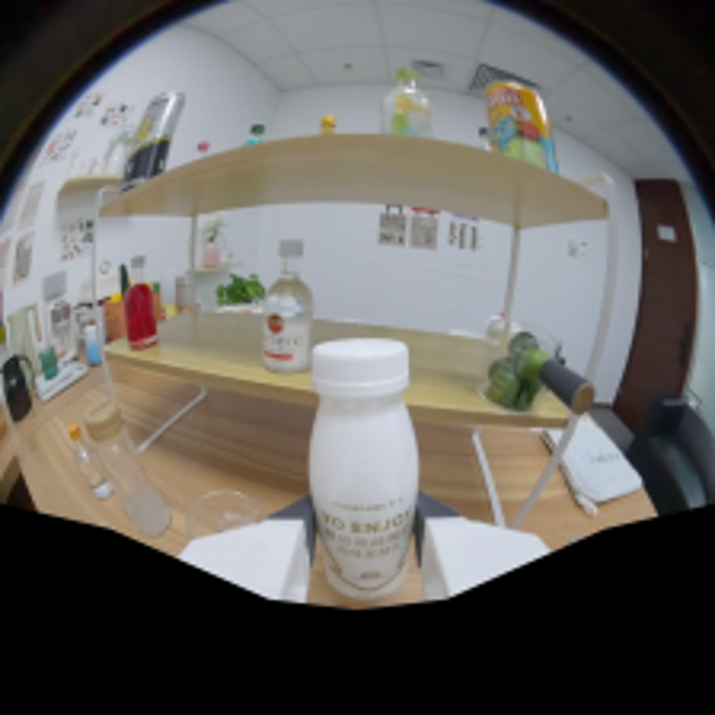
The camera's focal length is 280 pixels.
Taking depth into account, what's the distance between pixel <464, 269> and pixel <560, 298>? Roughly is fine. Answer: The segment joining pixel <464, 269> and pixel <560, 298> has a length of 86 cm.
Could you tell me how far apart pixel <378, 129> and pixel <266, 247> really are? Roughly is fine. Answer: Measured point to point, pixel <378, 129> and pixel <266, 247> are 128 cm apart.
Tell me the distance between the camera and pixel <266, 247>. Roughly is fine. Answer: The distance from the camera to pixel <266, 247> is 196 cm.
